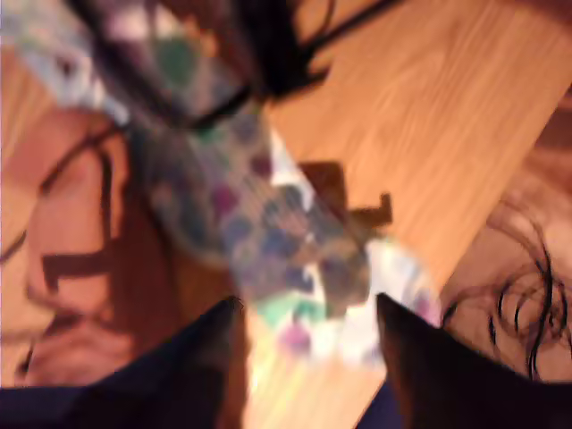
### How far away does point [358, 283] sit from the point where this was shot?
Roughly 22 cm

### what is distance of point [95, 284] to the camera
Roughly 20 cm

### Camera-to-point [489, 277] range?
Roughly 105 cm

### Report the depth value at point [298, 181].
Roughly 20 cm

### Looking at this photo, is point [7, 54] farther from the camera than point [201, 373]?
Yes

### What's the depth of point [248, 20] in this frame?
Roughly 10 cm

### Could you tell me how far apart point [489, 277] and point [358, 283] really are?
Roughly 97 cm

